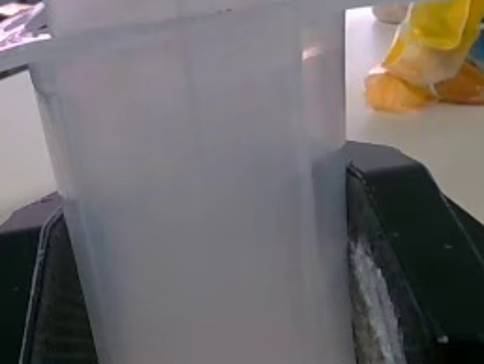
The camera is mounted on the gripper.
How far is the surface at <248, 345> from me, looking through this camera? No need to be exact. 0.08 m
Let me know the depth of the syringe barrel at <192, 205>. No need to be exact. 0.08 m
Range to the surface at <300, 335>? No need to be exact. 0.09 m
